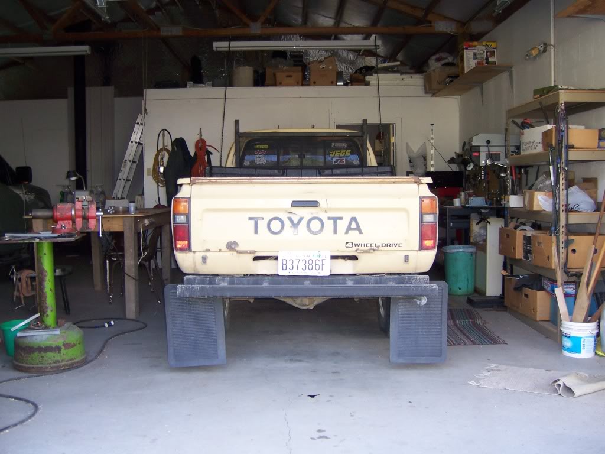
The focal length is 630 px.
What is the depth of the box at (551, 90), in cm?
482.2
